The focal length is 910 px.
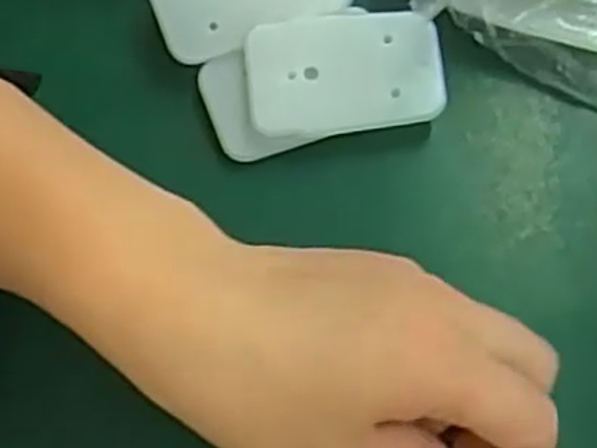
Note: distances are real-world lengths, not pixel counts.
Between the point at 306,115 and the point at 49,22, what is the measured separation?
0.380 feet

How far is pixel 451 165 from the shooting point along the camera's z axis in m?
0.326

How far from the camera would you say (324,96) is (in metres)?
0.318

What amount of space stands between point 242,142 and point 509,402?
0.133 meters

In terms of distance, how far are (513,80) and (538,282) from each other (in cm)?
7.4

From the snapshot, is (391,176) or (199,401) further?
(391,176)

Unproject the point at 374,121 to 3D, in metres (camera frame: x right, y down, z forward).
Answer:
(0.026, -0.036, 0.316)

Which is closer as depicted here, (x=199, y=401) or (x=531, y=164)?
(x=199, y=401)

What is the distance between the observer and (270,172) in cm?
32.7

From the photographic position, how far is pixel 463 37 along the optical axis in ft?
1.062

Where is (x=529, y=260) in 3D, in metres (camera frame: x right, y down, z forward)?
(0.079, 0.012, 0.313)

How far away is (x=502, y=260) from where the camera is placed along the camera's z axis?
1.029 feet

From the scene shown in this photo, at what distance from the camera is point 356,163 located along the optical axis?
32.8 cm

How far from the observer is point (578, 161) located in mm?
321

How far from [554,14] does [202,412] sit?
0.184 metres

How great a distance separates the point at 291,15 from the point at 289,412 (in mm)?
156

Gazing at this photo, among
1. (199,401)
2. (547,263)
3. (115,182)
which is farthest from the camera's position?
(547,263)

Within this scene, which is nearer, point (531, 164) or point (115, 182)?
point (115, 182)

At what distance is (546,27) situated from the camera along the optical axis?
0.316 meters

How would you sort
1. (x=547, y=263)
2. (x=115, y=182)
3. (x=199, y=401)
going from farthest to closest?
(x=547, y=263) → (x=115, y=182) → (x=199, y=401)

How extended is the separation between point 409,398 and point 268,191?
4.52 inches

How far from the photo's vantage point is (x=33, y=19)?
1.174 ft

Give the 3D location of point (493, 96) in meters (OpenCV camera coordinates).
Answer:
(0.071, -0.046, 0.329)
